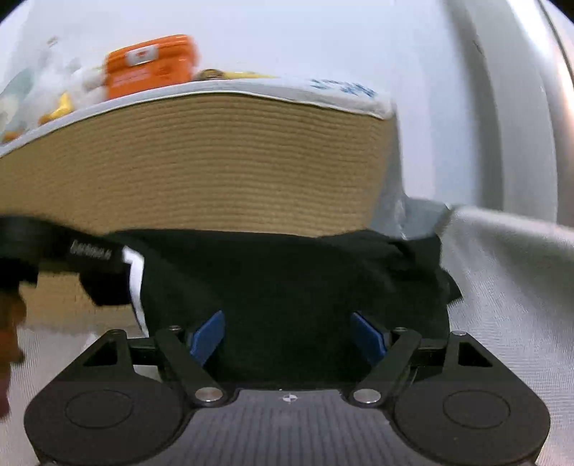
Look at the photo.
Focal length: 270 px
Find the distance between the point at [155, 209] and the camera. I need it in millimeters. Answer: Depth: 446 mm.
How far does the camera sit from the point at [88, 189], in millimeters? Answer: The camera is 400 mm from the point at [88, 189].
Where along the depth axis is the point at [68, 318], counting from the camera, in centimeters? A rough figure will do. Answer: The point at [68, 318] sits about 41 cm away.
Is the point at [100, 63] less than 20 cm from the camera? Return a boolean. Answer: false
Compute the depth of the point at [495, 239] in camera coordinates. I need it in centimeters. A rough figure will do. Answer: It's roughly 34 cm from the lens.
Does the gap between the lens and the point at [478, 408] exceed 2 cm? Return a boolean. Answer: true
